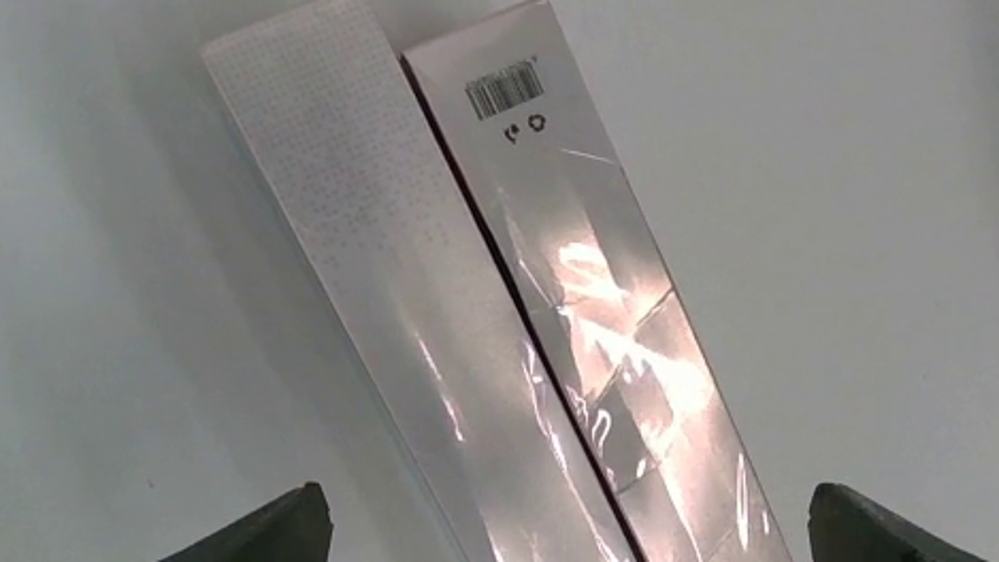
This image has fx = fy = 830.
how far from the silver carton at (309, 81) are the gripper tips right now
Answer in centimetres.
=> 12.0 cm
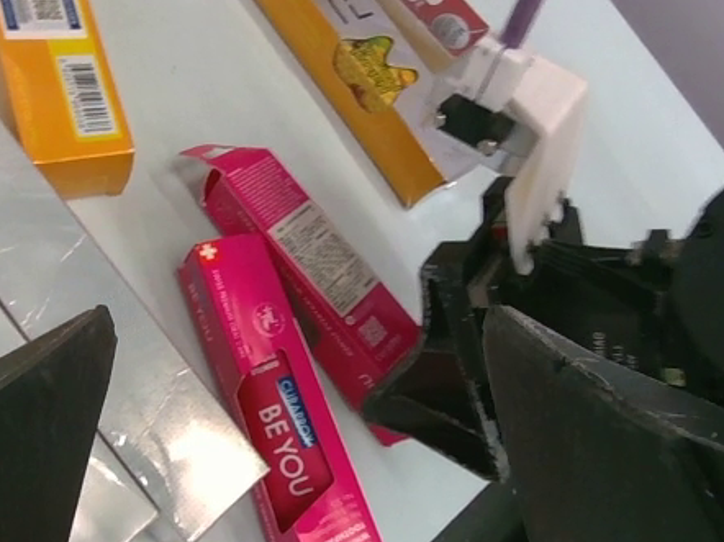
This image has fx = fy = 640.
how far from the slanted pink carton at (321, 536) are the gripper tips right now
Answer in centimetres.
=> 15.1 cm
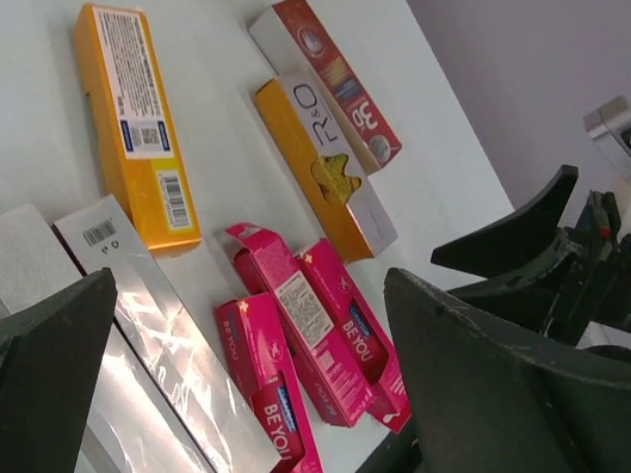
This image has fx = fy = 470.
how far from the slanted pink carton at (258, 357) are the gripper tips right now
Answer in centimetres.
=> 19.7 cm
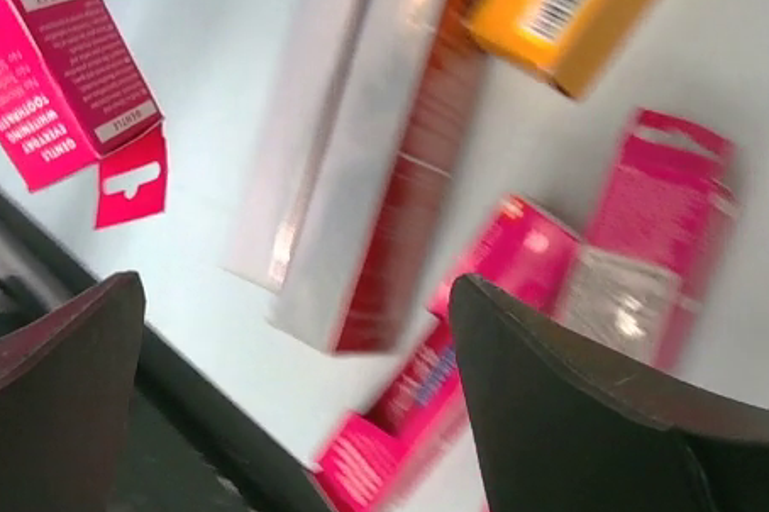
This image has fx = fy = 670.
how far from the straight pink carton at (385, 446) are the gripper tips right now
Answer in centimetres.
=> 17.6 cm
